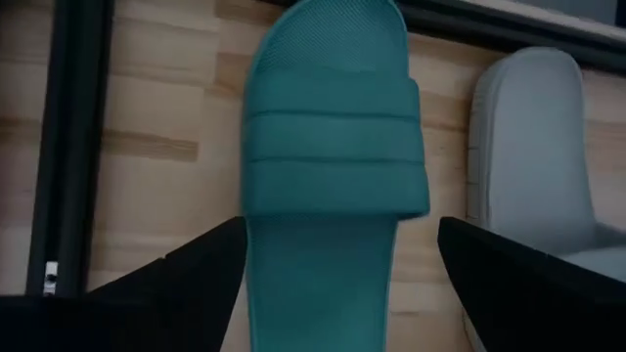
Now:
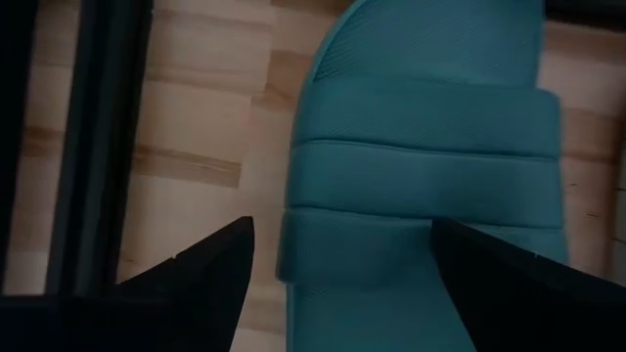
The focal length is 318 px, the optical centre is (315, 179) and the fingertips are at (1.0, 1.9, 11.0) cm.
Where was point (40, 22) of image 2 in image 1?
[7, 25]
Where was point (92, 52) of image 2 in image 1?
[67, 51]
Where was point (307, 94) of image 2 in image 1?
[251, 82]
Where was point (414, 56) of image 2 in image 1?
[325, 58]
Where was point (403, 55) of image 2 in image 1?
[318, 57]
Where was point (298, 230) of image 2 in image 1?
[254, 178]
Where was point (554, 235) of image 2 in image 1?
[418, 170]
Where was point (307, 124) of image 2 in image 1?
[254, 103]
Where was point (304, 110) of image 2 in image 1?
[251, 94]
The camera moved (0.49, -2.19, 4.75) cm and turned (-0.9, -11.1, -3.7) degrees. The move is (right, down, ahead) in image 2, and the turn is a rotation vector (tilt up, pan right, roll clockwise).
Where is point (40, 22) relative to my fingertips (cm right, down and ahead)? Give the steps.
Match in image 1: (7, 25)
Lens distortion: small
Corrected for the turn = (7, 25) rotated by (0.9, 11.1, 3.7) degrees = (116, 26)
Parallax in x = 116 − 40 = 76 px
Pixels from centre = 116 − 315 = -199 px
Depth = (focal length × move right − pixels from centre × move ahead) / parallax = (318 × 0.49 − (-199) × 4.75) / 76 = (155.82 − (-945.25)) / 76 = 1101.07 / 76 = 14.5 cm
Right of the camera ≈ -12.7 cm
Down from the camera ≈ -7.2 cm
Offset = (right, down, depth) − fingertips = (-12.7, -7.2, 14.5) − (1.0, 1.9, 11.0) = (-13.7, -9.1, 3.5) cm
Between the fingers? no
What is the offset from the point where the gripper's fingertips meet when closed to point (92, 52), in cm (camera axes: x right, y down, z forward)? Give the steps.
Match in image 1: (67, 51)
Lens distortion: small
Corrected for the turn = (67, 51) rotated by (0.9, 11.1, 3.7) degrees = (160, 48)
Parallax in x = 160 − 92 = 68 px
Pixels from centre = 160 − 315 = -155 px
Depth = (focal length × move right − pixels from centre × move ahead) / parallax = (318 × 0.49 − (-155) × 4.75) / 68 = (155.82 − (-736.25)) / 68 = 892.07 / 68 = 13.1 cm
Right of the camera = (x − centre x) × depth / focal length = (92 − 315) × 13.1 / 318 = -9.2 cm
Down from the camera = (y − centre y) × depth / focal length = (52 − 179) × 13.1 / 318 = -5.2 cm
Offset = (right, down, depth) − fingertips = (-9.2, -5.2, 13.1) − (1.0, 1.9, 11.0) = (-10.2, -7.1, 2.1) cm
Between the fingers? no
